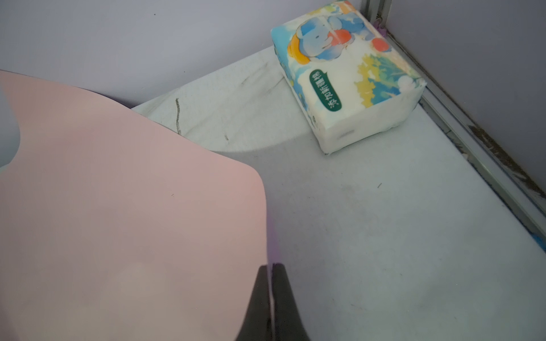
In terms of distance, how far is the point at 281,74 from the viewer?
264 millimetres

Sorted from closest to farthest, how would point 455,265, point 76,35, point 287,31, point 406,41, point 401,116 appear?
point 455,265, point 401,116, point 287,31, point 76,35, point 406,41

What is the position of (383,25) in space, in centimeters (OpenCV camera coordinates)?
(18.2, -20.9, 30.5)

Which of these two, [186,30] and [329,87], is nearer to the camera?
[329,87]

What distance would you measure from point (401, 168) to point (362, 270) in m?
0.095

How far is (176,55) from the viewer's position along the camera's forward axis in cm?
28.7

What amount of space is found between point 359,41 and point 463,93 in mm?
160

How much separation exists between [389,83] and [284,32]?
119 millimetres

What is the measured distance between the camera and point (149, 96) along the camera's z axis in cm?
32.2

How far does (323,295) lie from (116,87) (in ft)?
1.248

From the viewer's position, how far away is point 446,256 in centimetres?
14.9

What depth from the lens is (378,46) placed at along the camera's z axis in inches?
6.47

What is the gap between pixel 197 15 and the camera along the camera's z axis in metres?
0.256

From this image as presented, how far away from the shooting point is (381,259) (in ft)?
0.514

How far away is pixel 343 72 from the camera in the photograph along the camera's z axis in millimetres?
159

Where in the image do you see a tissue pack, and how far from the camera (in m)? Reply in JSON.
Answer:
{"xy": [348, 77], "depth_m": 0.157}

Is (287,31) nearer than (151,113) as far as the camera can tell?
Yes

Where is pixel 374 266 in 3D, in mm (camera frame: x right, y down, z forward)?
(86, 77, 156)
